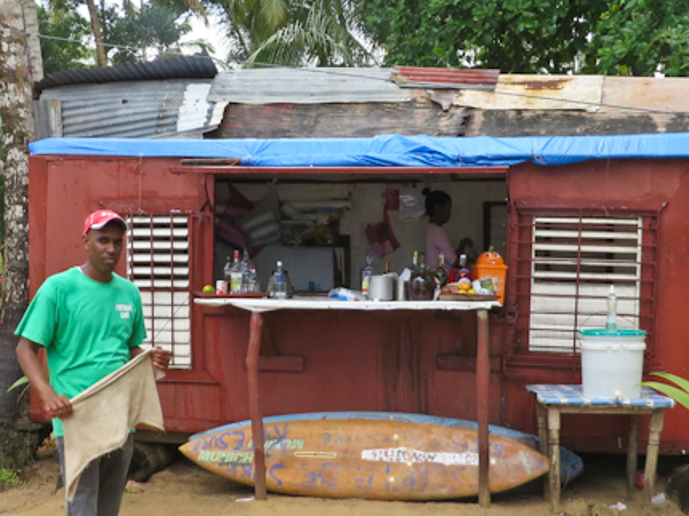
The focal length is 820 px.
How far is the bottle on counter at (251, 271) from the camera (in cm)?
620.3
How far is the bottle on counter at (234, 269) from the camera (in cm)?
605.5
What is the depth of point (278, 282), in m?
6.023
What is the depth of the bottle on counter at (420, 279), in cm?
592.2
